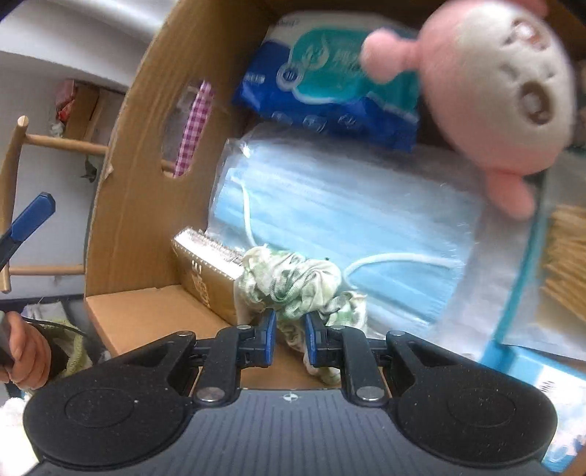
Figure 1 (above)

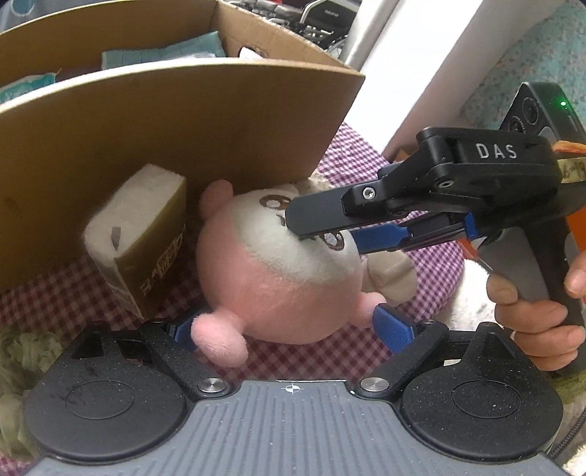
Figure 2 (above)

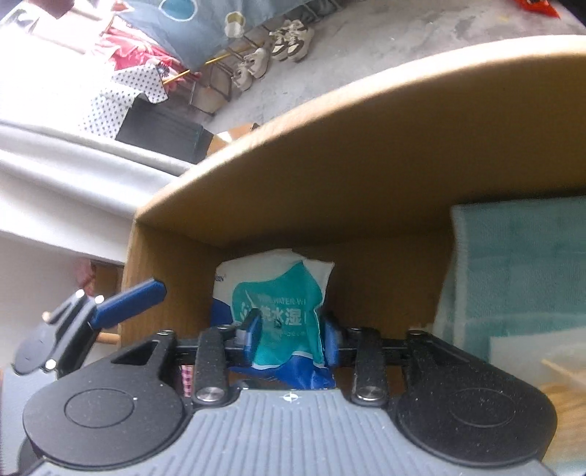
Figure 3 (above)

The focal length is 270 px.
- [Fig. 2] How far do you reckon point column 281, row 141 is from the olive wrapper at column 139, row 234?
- 12.6cm
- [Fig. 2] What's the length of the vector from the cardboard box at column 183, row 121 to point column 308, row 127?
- 9.9cm
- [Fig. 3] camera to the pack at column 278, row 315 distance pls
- 16.7cm
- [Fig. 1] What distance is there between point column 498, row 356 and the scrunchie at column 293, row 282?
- 12.6cm
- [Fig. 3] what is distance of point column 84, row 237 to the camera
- 81.4cm
